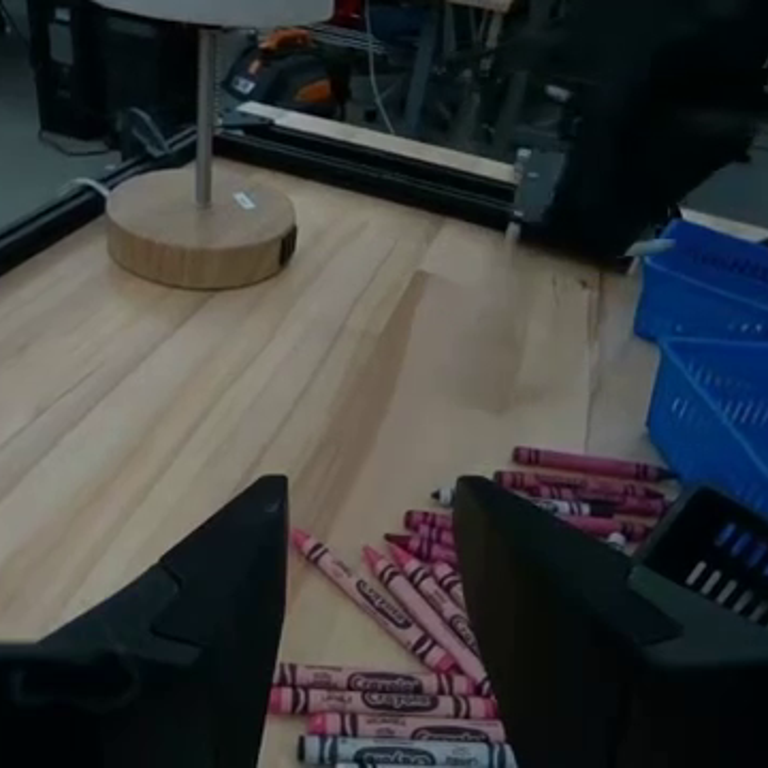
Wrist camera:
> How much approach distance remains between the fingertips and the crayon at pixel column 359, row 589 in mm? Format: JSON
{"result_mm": 155}
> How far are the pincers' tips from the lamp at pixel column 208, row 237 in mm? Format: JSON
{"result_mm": 398}
